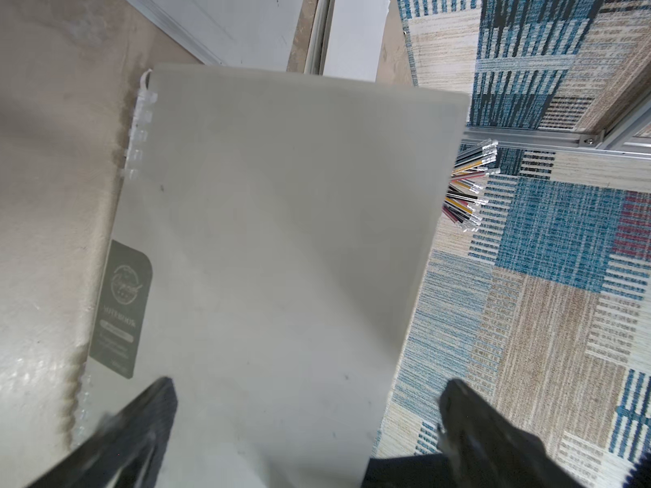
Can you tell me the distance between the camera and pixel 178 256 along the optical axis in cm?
12.8

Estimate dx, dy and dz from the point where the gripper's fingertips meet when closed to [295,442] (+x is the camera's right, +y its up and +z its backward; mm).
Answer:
(-8, -28, -17)

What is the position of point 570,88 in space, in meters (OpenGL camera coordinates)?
(0.457, 0.273, -0.528)

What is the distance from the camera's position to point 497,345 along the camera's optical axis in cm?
68.5

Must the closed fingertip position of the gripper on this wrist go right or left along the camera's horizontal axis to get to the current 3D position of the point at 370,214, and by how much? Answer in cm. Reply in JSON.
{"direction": "right", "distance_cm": 2.1}

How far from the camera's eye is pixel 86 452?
61 mm

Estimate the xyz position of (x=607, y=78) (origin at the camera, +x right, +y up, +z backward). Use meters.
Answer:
(0.482, 0.266, -0.486)

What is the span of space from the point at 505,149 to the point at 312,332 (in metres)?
0.801

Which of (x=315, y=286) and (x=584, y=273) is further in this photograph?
(x=584, y=273)

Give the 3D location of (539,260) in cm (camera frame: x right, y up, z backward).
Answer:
(49.6, -3.4, -66.1)

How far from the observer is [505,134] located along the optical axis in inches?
27.49

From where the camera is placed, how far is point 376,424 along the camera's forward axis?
0.338 ft

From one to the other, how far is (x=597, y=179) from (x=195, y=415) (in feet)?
2.818

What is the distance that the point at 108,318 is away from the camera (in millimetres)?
142

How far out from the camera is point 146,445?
0.076 metres

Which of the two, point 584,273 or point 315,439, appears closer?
point 315,439

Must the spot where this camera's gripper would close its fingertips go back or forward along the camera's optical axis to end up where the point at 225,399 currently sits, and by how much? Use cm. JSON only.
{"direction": "forward", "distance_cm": 2.5}

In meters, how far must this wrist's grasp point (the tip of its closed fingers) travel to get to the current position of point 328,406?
0.018

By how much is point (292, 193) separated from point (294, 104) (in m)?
0.034

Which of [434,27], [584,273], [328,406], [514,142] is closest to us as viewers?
[328,406]

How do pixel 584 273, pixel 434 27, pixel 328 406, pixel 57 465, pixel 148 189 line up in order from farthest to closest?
pixel 584 273 → pixel 434 27 → pixel 148 189 → pixel 328 406 → pixel 57 465

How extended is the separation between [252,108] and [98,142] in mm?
79

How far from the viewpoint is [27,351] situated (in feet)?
0.402

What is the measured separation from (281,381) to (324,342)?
2.5cm

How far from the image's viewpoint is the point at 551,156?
0.671 meters

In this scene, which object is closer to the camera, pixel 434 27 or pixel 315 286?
pixel 315 286

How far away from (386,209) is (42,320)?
0.544 feet
